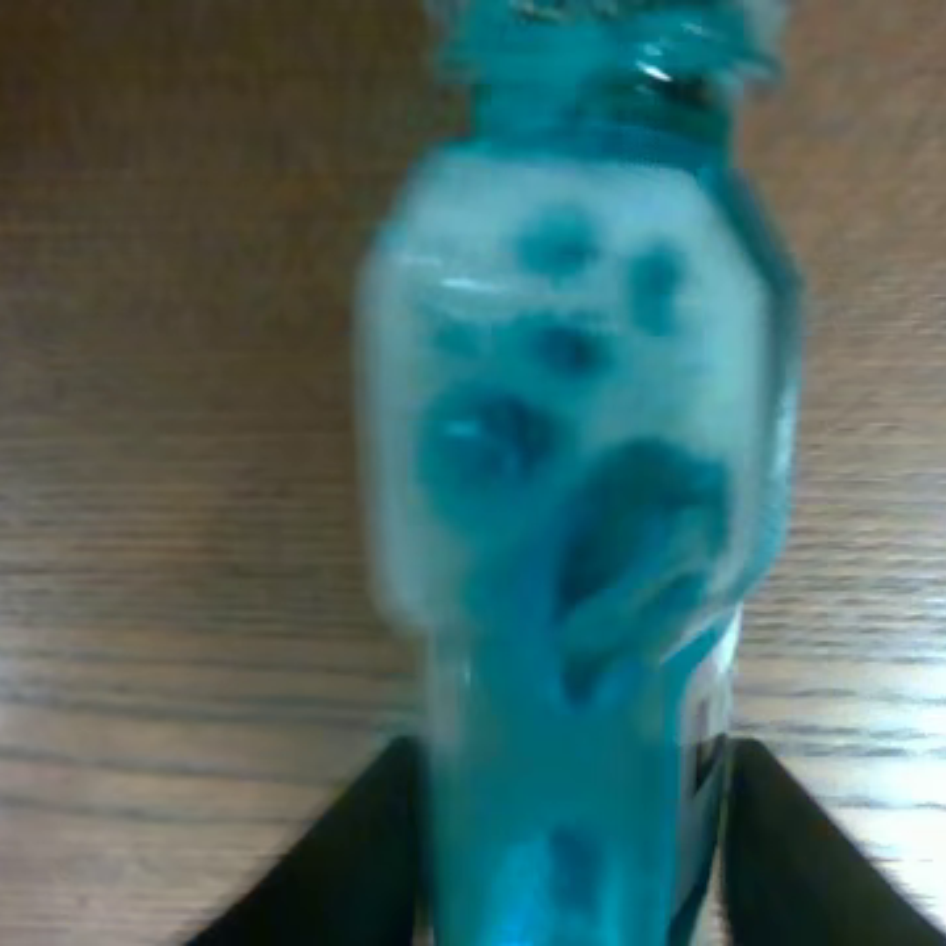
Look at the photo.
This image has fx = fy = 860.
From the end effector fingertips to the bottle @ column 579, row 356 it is 1.9 in.
